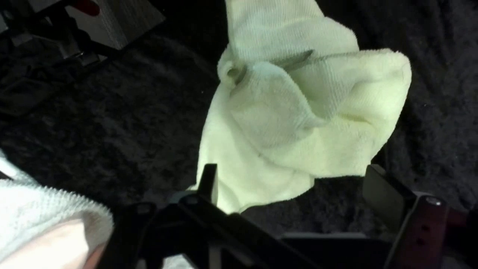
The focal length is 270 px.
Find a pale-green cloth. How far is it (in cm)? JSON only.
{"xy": [276, 123], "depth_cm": 22.5}
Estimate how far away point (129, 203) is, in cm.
29.9
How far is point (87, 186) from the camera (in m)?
0.298
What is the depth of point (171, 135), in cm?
28.4
